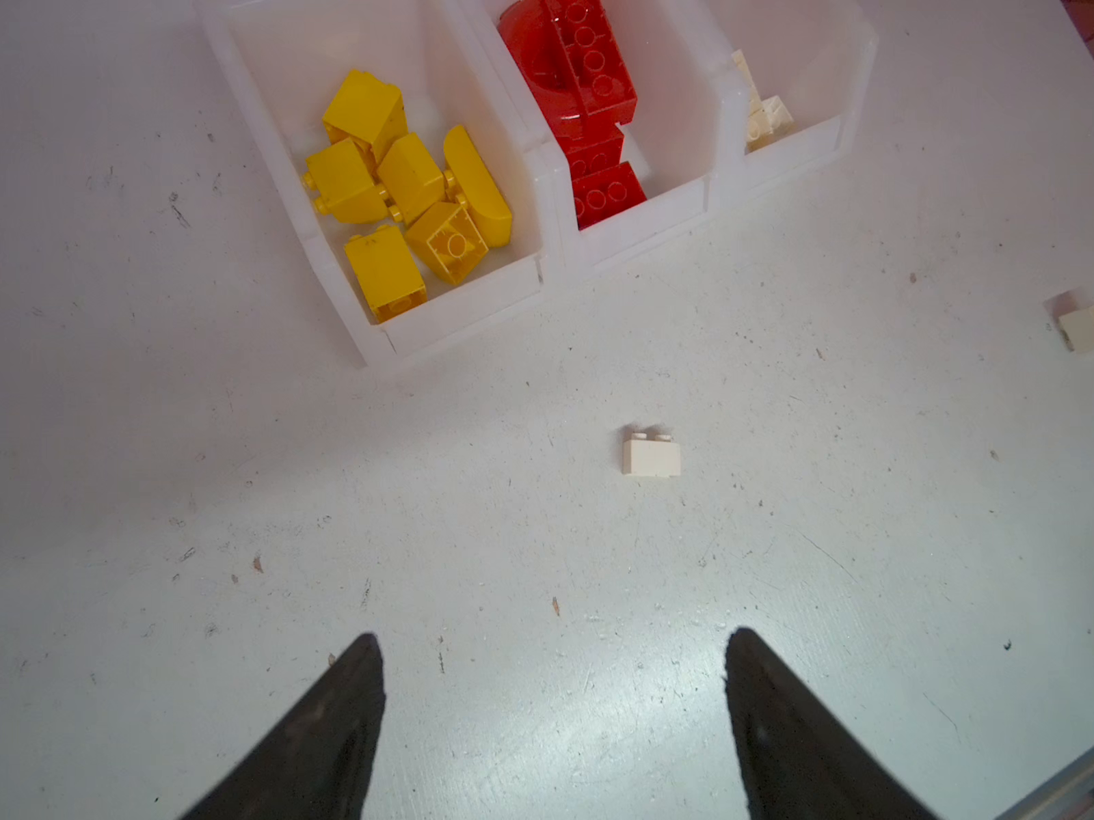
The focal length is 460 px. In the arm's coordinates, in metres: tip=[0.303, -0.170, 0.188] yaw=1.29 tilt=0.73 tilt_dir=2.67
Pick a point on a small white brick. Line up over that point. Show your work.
Small white brick: at (651, 456)
Spot straight below the gripper: (491, 576)
Gap right in the image ≈ 0.094 m
Gap up in the image ≈ 0.064 m
Image right, in the arm's axes = (cos(yaw), sin(yaw)) = (cos(1.29), sin(1.29)) = (0.277, 0.961)
Image up, in the arm's axes = (-sin(yaw), cos(yaw)) = (-0.961, 0.277)
Move = gap right · image right + gap up · image up = 0.094 · (0.277, 0.961) + 0.064 · (-0.961, 0.277) = (-0.035, 0.108) m
Goal = tip + move = (0.303, -0.170) + (-0.035, 0.108) = (0.268, -0.062) m
Length of the move = √((-0.035)² + 0.108²) = 0.114 m
Lined up to begin with (within 0.02 m)? 0.114 ≥ 0.02, so no
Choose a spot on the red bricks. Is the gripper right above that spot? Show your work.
Red bricks: at (605, 192)
Spot straight below the gripper: (491, 576)
Gap right in the image ≈ 0.066 m
Gap up in the image ≈ 0.224 m
Image right, in the arm's axes = (cos(yaw), sin(yaw)) = (cos(1.29), sin(1.29)) = (0.277, 0.961)
Image up, in the arm's axes = (-sin(yaw), cos(yaw)) = (-0.961, 0.277)
Move = gap right · image right + gap up · image up = 0.066 · (0.277, 0.961) + 0.224 · (-0.961, 0.277) = (-0.197, 0.125) m
Goal = tip + move = (0.303, -0.170) + (-0.197, 0.125) = (0.106, -0.045) m
Length of the move = √((-0.197)² + 0.125²) = 0.233 m
Lined up (within 0.02 m)? 0.233 ≥ 0.02, so no
